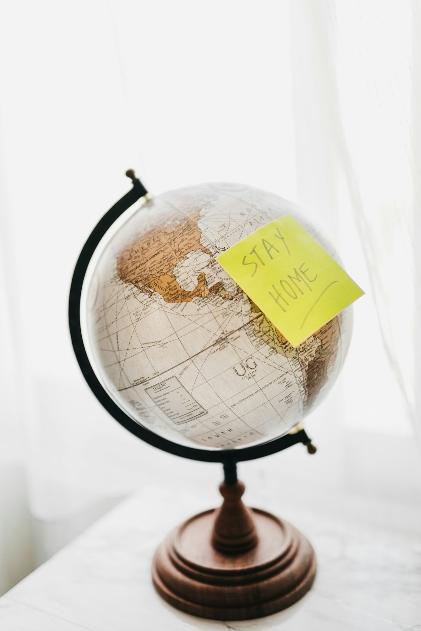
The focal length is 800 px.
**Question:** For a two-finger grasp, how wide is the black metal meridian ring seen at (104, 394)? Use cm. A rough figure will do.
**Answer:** 15 centimeters

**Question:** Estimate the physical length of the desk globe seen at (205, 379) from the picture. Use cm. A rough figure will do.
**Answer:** 31 centimeters

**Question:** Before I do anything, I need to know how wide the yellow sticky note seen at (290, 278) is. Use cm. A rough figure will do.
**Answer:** 8 centimeters

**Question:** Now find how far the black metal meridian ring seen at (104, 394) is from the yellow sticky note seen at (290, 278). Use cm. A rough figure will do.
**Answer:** 17 centimeters

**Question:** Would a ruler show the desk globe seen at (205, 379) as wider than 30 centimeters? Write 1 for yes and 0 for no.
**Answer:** 0

